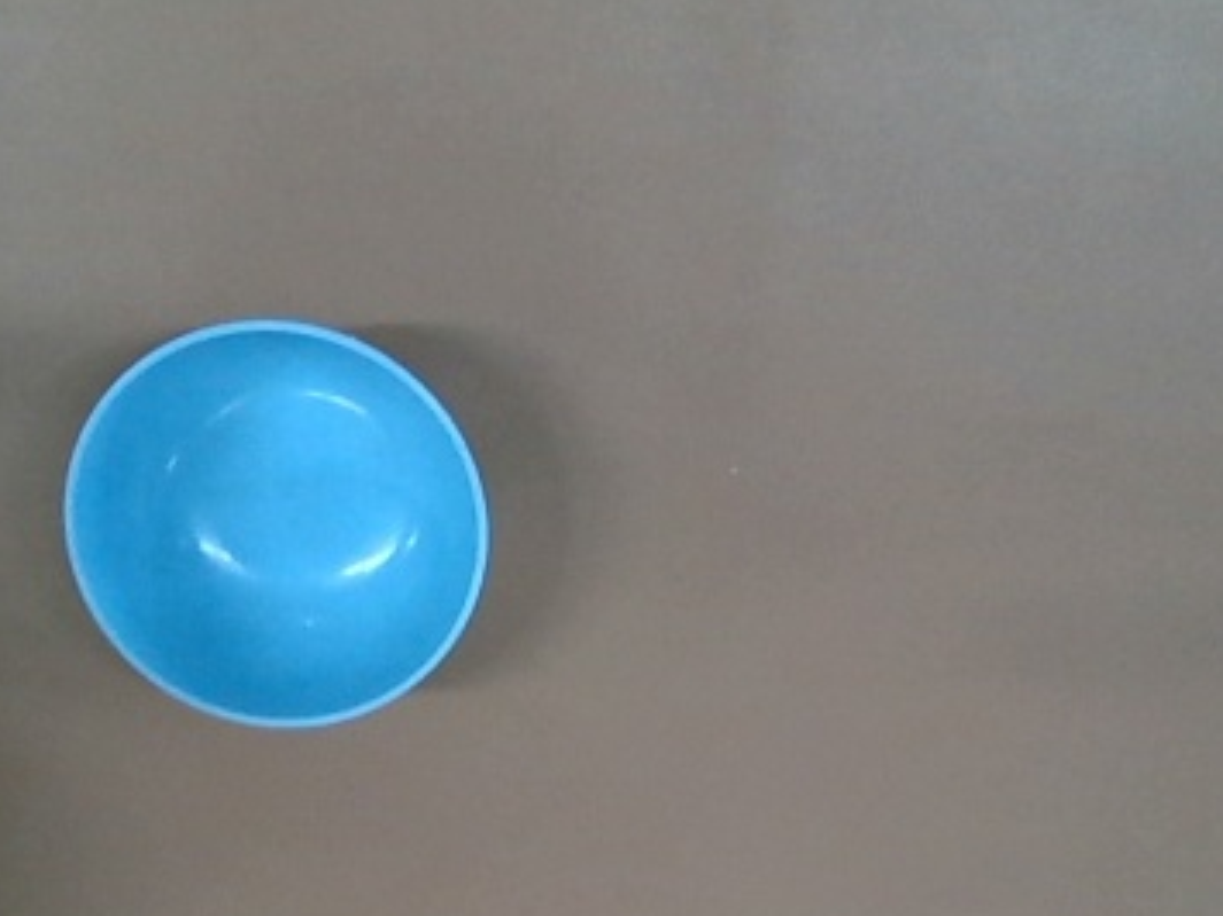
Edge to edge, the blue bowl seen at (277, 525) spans 13.7 centimeters.
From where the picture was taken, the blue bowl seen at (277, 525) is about 47.4 centimeters away.
